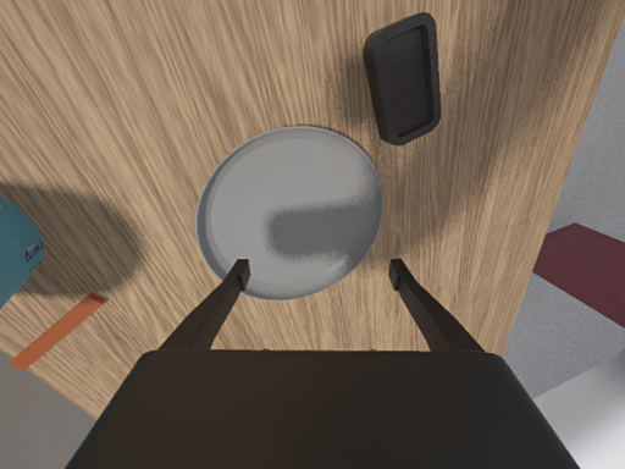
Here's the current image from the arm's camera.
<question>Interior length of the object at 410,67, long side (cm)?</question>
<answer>6.3 cm</answer>
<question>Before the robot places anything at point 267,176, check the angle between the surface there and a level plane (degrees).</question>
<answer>0 deg</answer>
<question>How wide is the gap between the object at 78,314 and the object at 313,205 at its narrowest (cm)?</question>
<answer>8.4 cm</answer>
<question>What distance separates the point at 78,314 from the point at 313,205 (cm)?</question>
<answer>19.3 cm</answer>
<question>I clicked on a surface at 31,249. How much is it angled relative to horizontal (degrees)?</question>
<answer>89 deg</answer>
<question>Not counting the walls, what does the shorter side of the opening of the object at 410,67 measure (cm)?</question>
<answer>3.3 cm</answer>
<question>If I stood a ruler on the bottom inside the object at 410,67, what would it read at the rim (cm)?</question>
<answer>0.8 cm</answer>
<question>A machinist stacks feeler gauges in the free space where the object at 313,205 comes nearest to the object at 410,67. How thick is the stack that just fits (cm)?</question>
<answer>2.0 cm</answer>
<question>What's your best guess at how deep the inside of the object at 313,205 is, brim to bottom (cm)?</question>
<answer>1.3 cm</answer>
